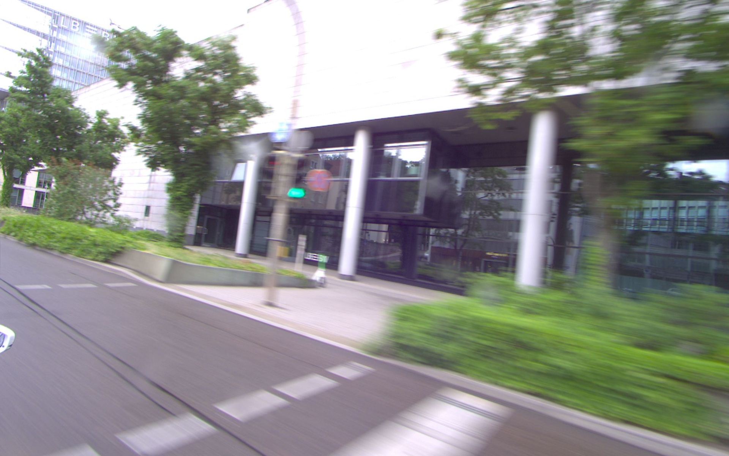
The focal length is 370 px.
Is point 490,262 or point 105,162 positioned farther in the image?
point 105,162

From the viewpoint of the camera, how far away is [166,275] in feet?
26.4

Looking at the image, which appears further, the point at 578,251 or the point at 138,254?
the point at 578,251

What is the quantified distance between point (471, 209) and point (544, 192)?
15.0 feet

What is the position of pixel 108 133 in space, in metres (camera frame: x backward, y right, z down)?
(-22.12, -15.19, -5.94)

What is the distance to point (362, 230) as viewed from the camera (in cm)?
2004

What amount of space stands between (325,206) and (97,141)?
14.0 m

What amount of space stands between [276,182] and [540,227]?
8824 mm

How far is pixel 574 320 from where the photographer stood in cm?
640

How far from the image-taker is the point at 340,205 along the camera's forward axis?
18.1 metres

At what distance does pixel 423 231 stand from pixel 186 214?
1026cm

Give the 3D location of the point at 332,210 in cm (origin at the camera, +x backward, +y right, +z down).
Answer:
(-1828, -166, -129)

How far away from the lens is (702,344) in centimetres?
552

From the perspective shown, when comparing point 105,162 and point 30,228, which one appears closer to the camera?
point 30,228

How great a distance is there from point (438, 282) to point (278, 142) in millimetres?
11747

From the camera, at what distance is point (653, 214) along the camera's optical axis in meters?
13.0

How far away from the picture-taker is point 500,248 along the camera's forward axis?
1583 cm

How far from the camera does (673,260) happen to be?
1255 centimetres

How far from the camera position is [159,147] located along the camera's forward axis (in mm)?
14280

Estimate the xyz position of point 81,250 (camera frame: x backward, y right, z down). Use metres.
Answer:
(-9.56, -7.26, 0.30)

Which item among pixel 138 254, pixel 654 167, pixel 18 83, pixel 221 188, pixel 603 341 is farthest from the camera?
pixel 221 188

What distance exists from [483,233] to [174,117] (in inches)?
496

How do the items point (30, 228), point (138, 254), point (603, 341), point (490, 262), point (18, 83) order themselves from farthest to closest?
point (18, 83)
point (490, 262)
point (30, 228)
point (138, 254)
point (603, 341)
